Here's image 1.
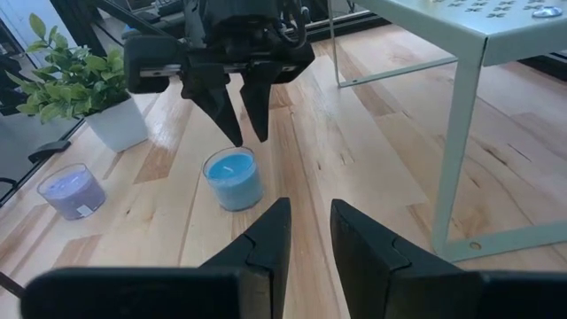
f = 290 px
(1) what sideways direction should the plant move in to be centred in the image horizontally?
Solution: right
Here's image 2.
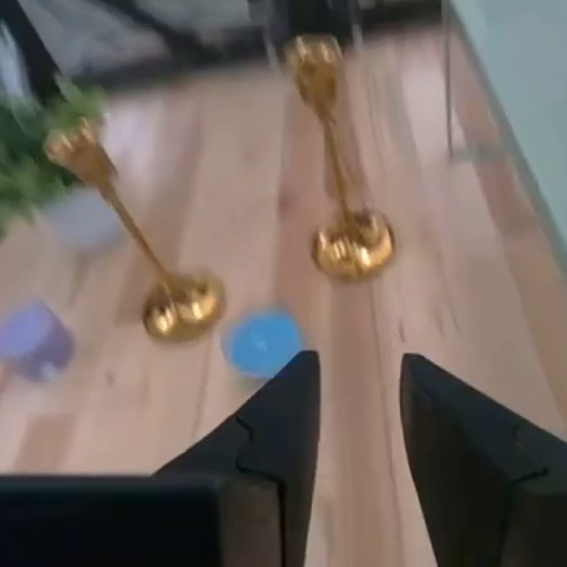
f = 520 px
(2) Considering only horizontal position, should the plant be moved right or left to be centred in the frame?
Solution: right
